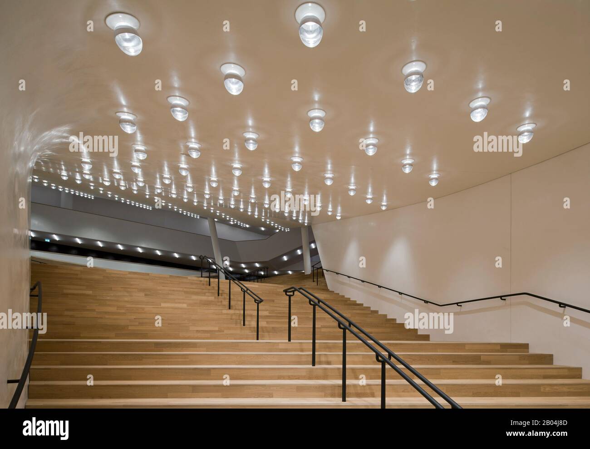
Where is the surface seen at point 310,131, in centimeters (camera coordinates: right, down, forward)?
(23, -134, 593)

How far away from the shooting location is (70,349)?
5.95m

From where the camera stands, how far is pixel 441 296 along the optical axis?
9.44m

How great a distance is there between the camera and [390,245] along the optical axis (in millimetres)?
11352

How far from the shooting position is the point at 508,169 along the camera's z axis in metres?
7.41

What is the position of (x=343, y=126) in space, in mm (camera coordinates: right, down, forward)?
(674, -1349, 5691)

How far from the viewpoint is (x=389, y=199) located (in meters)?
10.1

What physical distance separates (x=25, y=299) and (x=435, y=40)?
5.27 m

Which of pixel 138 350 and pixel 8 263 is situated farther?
pixel 138 350

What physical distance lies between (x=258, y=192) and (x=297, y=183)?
149cm

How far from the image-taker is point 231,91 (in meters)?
4.26

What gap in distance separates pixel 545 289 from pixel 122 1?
280 inches

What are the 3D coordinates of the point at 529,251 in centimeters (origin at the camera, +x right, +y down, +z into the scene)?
(407, 47, 715)

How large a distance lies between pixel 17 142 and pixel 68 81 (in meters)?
0.89

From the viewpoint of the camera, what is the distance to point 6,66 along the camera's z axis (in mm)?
3111

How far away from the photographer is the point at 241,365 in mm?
5523

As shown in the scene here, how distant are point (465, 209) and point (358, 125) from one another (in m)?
4.38

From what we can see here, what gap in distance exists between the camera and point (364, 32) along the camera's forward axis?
11.6 ft

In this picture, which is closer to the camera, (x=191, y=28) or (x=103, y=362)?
(x=191, y=28)

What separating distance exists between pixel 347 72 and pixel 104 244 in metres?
17.3
